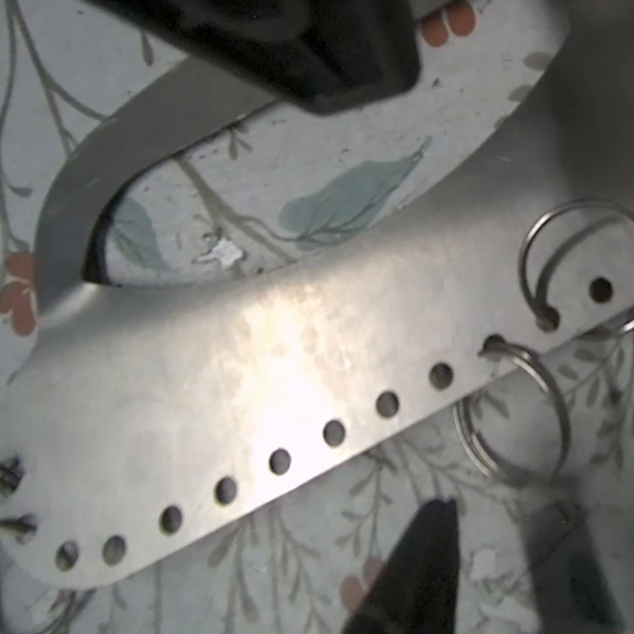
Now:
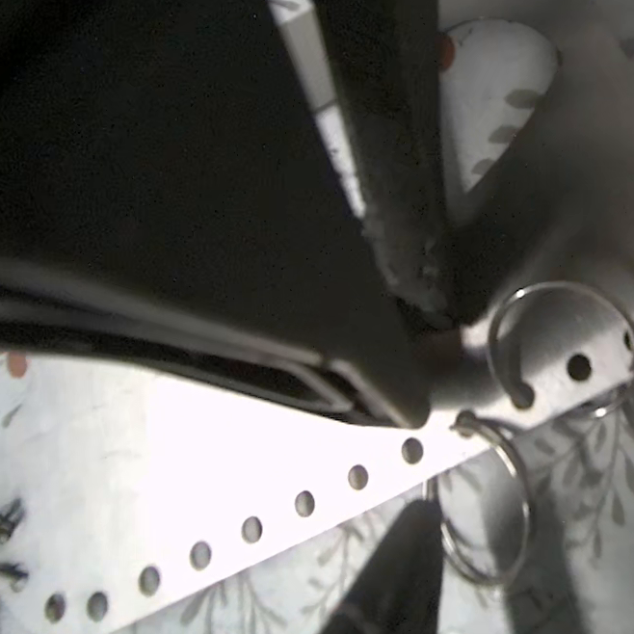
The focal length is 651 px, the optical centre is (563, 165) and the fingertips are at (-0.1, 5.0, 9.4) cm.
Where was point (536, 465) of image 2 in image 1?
[562, 387]
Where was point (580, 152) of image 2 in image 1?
[593, 104]
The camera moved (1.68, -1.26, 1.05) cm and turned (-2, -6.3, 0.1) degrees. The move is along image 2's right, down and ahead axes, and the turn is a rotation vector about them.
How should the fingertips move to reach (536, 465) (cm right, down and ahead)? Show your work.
Match in image 1: (562, 387)
Lens distortion: small
Corrected for the turn = (562, 387) rotated by (2, 6.3, -0.1) degrees = (634, 363)
Disparity in y = 363 - 465 = -102 px
Pixels from centre = 363 - 165 = 198 px
Depth = (focal length · move down - pixels from centre · move ahead) / disparity = (651 · (-1.26) - 198 · 1.05) / (-102) = (-820.26 - 207.9) / (-102) = -1028.16 / (-102) = 10.1 cm
Right of the camera ≈ -0.4 cm
Down from the camera ≈ 4.4 cm
Offset = (right, down, depth) - fingertips = (-0.4, 4.4, 10.1) - (-0.1, 5.0, 9.4) = (-0.3, -0.6, 0.7) cm
Between the fingers? maybe
